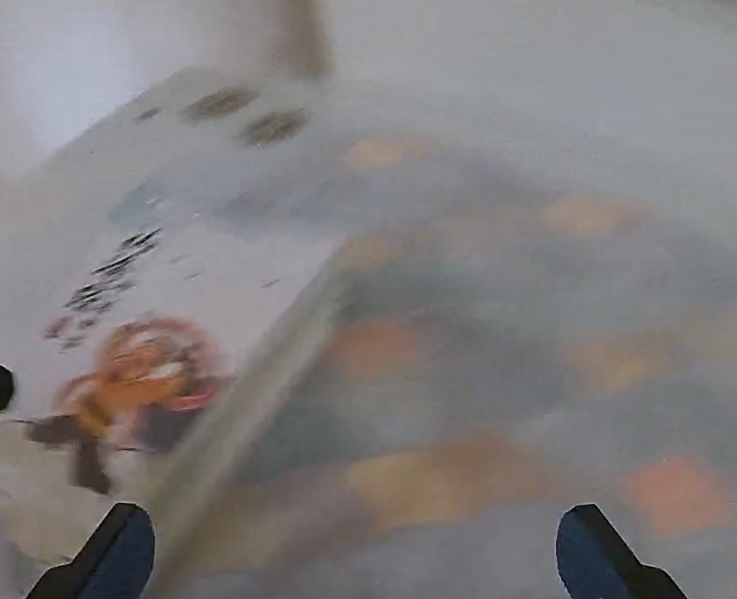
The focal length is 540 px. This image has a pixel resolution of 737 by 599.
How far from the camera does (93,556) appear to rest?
80mm

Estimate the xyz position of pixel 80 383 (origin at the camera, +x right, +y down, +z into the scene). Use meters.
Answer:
(-0.143, 0.039, 0.240)

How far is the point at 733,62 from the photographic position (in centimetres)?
36.8

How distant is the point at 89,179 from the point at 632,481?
462 mm

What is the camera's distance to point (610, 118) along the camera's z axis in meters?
0.475

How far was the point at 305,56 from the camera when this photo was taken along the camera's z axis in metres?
2.169

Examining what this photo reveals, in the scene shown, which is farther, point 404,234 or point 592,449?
point 404,234

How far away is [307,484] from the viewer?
216 mm

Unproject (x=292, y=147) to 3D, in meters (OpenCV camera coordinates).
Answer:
(-0.065, -0.133, 0.457)

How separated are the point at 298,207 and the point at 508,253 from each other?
148 mm

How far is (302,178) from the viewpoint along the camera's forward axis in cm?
41.2

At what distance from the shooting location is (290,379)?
0.859 feet

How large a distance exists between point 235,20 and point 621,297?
1893 mm

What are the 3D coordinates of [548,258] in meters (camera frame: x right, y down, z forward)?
(0.119, -0.028, 0.346)

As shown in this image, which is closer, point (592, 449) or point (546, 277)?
point (592, 449)

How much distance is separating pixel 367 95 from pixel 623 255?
33.9 cm

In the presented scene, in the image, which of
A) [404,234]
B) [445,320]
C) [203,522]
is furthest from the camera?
[404,234]

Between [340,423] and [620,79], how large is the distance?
16.57 inches

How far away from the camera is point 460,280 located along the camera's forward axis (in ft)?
1.055

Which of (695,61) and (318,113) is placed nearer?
(695,61)

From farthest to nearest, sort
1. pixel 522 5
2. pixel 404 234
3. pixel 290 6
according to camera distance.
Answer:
pixel 290 6
pixel 522 5
pixel 404 234

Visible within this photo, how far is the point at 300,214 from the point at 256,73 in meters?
0.361

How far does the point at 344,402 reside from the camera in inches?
9.83
